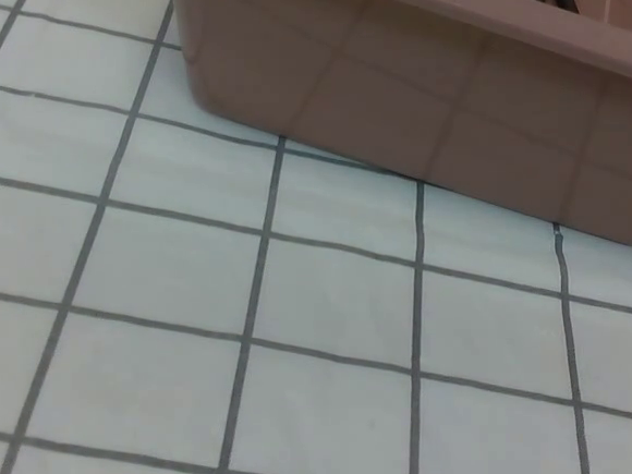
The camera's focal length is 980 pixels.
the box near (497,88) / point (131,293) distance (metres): 0.116
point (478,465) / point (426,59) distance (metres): 0.111
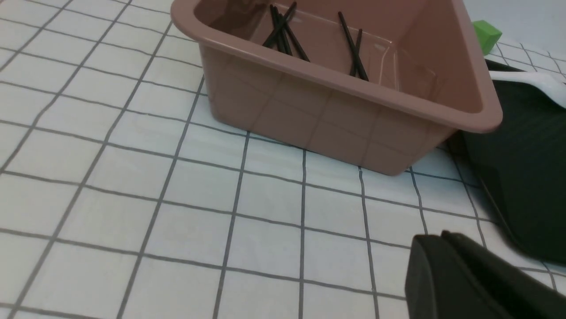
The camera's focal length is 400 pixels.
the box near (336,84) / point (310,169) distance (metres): 0.088
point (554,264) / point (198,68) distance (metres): 0.337
